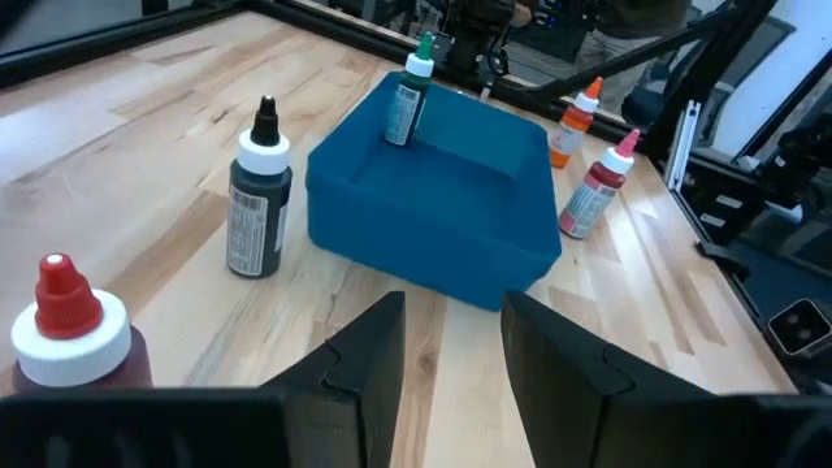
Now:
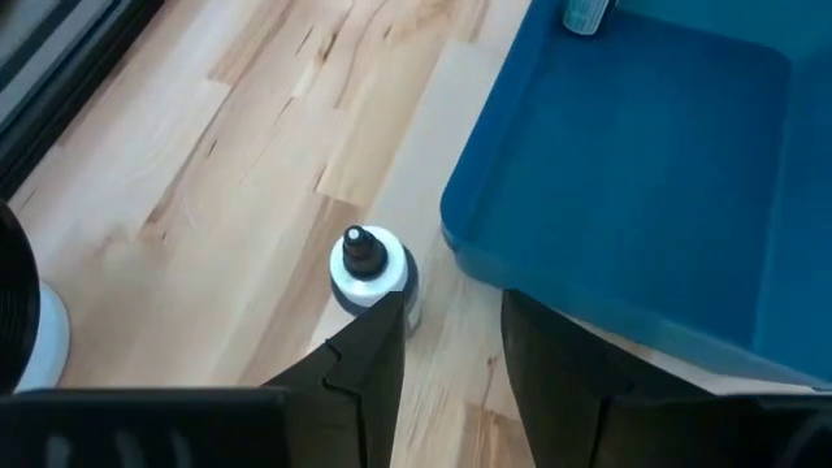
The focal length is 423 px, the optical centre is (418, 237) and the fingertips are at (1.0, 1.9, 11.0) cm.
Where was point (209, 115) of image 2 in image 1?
[104, 131]
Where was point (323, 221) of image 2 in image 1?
[201, 203]
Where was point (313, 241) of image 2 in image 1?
[191, 214]
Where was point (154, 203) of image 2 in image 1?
[27, 171]
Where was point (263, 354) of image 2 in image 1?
[127, 276]
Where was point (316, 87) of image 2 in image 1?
[206, 134]
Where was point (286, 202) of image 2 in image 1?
[169, 189]
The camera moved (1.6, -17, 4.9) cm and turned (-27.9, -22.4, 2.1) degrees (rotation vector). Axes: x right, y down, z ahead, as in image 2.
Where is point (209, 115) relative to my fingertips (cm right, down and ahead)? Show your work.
Match in image 1: (104, 131)
Lens distortion: small
With the camera's turn undone = (104, 131) rotated by (27.9, 22.4, -2.1) degrees = (262, -78)
Parallax in y = -78 - 115 = -193 px
Pixels from centre = -78 - 237 = -315 px
Depth = (focal length * move down - pixels from centre * move ahead) / parallax = (423 * (-17) - (-315) * 4.9) / (-193) = (-7191 - (-1543.5)) / (-193) = -5647.5 / (-193) = 29.3 cm
Right of the camera: about -14.6 cm
Down from the camera: about -8.6 cm
From the fingertips = (right, down, depth) - fingertips = (-14.6, -8.6, 29.3) - (1.0, 1.9, 11.0) = (-15.6, -10.5, 18.3) cm
Between the fingers? no
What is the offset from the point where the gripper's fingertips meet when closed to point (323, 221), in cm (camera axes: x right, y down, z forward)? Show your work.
Match in image 1: (201, 203)
Lens distortion: small
With the camera's turn undone = (201, 203) rotated by (27.9, 22.4, -2.1) degrees = (362, -9)
Parallax in y = -9 - 221 = -230 px
Pixels from centre = -9 - 237 = -246 px
Depth = (focal length * move down - pixels from centre * move ahead) / parallax = (423 * (-17) - (-246) * 4.9) / (-230) = (-7191 - (-1205.4)) / (-230) = -5985.6 / (-230) = 26.0 cm
Right of the camera = (x - centre x) * depth / focal length = (323 - 418) * 26.0 / 423 = -5.8 cm
Down from the camera = (y - centre y) * depth / focal length = (221 - 237) * 26.0 / 423 = -1.0 cm
From the fingertips = (right, down, depth) - fingertips = (-5.8, -1.0, 26.0) - (1.0, 1.9, 11.0) = (-6.8, -2.9, 15.0) cm
Between the fingers? no
